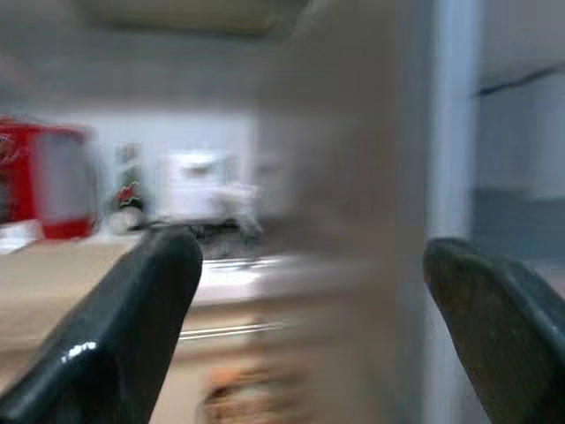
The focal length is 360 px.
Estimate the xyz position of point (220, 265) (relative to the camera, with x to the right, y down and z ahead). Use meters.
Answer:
(-0.115, 0.098, 0.652)

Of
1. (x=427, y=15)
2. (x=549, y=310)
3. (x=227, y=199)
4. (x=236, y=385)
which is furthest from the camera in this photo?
(x=227, y=199)

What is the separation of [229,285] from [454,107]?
1.575 feet

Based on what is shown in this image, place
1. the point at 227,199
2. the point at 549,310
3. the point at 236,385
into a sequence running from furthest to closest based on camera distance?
the point at 227,199 → the point at 236,385 → the point at 549,310

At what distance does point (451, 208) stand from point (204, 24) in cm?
95.1

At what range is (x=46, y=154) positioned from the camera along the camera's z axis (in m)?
0.829

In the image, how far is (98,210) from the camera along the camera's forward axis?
0.986 m

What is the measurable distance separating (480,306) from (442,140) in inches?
4.80

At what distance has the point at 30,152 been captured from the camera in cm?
81.6

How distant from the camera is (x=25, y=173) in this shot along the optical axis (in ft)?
2.690

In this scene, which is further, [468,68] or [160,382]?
[468,68]

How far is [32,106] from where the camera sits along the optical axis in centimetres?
97.1

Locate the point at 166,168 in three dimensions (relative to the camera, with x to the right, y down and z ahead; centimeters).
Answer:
(-28.5, -10.6, 87.6)

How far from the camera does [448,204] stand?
0.184 metres

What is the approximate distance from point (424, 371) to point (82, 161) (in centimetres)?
92.8

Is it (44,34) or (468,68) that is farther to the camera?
(44,34)

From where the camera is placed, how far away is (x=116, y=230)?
3.273ft

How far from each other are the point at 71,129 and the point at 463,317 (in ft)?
3.227

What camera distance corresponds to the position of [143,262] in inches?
2.84

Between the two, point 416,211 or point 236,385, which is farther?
point 236,385

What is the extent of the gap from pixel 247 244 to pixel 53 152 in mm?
506

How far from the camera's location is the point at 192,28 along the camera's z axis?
972 millimetres

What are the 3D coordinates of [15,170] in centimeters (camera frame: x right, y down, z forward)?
(-61.2, -9.5, 81.7)
